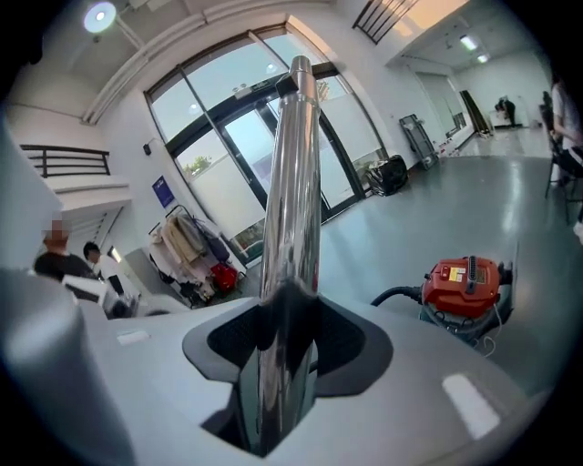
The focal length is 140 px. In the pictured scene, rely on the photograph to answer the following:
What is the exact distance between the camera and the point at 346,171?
7.662ft

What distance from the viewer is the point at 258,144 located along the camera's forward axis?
207.1 centimetres

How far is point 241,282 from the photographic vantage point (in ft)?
7.096

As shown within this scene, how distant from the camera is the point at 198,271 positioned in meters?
1.795

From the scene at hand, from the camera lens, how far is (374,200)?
7.054ft

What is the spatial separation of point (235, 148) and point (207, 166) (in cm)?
56.7

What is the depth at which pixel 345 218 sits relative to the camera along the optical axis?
2179mm

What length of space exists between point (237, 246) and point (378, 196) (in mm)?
2770

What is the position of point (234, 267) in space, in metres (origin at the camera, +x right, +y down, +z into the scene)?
(-0.865, 0.659, 2.149)

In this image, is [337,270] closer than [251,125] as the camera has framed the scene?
Yes

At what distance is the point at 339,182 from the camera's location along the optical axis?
238.0 cm

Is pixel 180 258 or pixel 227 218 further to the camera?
pixel 227 218

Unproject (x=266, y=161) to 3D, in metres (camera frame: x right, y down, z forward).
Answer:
(-0.344, -1.089, 2.161)

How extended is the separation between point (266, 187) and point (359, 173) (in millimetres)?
1772

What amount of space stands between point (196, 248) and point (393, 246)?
7.365 ft

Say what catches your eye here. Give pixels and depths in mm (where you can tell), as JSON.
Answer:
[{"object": "hose", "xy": [407, 291], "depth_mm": 497}, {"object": "tube", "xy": [290, 181]}]

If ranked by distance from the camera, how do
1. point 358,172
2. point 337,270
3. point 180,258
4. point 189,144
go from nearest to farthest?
1. point 337,270
2. point 180,258
3. point 189,144
4. point 358,172

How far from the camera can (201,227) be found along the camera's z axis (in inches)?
69.80
